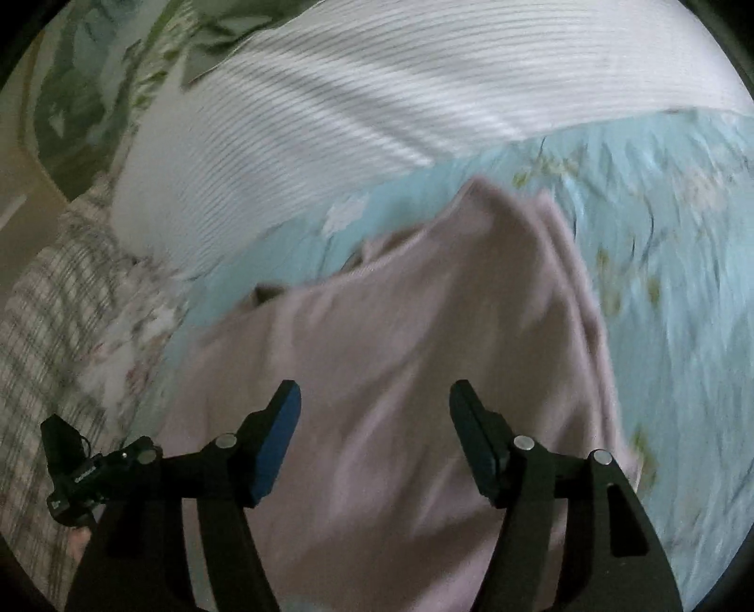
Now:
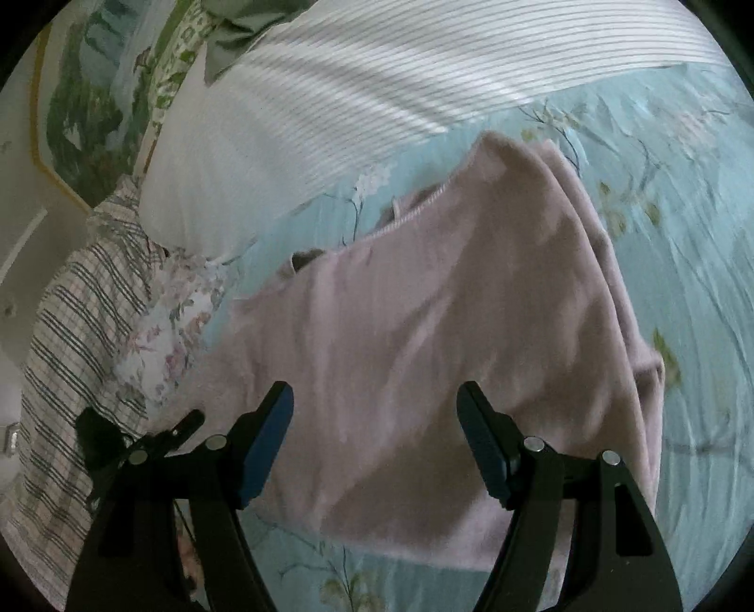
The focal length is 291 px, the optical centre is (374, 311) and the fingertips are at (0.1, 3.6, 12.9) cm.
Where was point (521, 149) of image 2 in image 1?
[512, 201]
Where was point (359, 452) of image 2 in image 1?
[313, 514]
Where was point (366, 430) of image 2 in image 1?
[321, 494]
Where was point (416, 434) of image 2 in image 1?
[371, 511]
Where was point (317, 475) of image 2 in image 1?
[272, 528]
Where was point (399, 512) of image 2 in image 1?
[354, 586]
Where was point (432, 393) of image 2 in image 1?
[389, 474]
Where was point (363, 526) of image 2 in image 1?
[318, 590]
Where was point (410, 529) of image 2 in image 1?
[364, 600]
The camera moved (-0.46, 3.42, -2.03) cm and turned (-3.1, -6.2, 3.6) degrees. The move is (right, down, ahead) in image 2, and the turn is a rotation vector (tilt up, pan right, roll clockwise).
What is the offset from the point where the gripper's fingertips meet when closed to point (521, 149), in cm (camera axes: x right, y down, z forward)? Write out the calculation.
Same point in image 1: (512, 201)
Lens distortion: too large to triangulate
Depth ≈ 17.2 cm
Right of the camera ≈ 11.0 cm
Down from the camera ≈ -12.0 cm
From the fingertips = (right, down, depth) - fingertips = (11.0, -12.0, 17.2) - (0.1, 3.6, 12.9) = (10.9, -15.6, 4.3) cm
Would the fingertips close on that exact spot? no
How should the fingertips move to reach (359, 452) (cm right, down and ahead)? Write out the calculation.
Same point in image 1: (313, 514)
Lens distortion: too large to triangulate
Depth ≈ 19.5 cm
Right of the camera ≈ -1.1 cm
Down from the camera ≈ 10.4 cm
From the fingertips = (right, down, depth) - fingertips = (-1.1, 10.4, 19.5) - (0.1, 3.6, 12.9) = (-1.2, 6.8, 6.6) cm
Would the fingertips close on that exact spot? no
